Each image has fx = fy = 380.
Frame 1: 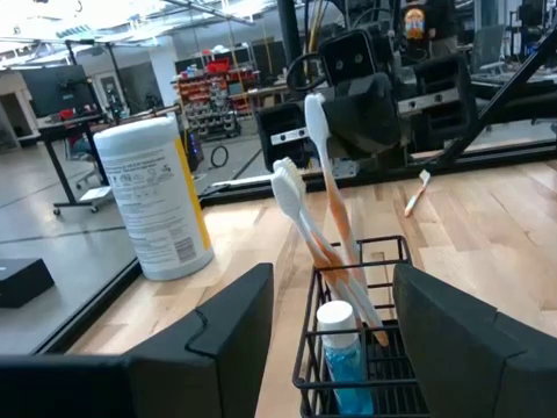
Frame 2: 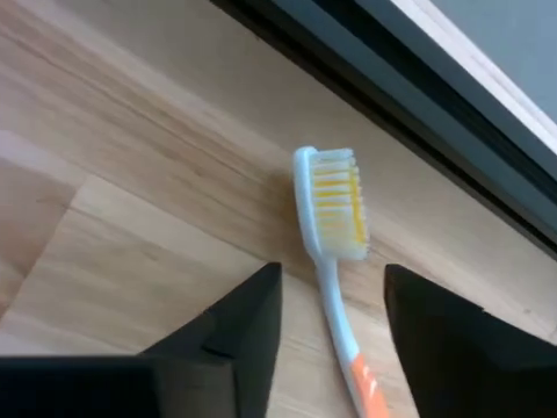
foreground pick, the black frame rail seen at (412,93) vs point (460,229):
The black frame rail seen at (412,93).
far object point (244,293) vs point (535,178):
Point (535,178).
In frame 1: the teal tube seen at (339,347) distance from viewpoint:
231 millimeters.
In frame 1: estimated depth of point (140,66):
4429 millimeters.
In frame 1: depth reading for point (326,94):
284 millimeters.
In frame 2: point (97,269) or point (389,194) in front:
Point (97,269).
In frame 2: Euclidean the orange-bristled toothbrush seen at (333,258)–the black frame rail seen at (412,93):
50 millimeters.
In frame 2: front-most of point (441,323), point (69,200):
Point (441,323).
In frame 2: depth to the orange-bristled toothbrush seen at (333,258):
105 millimeters.
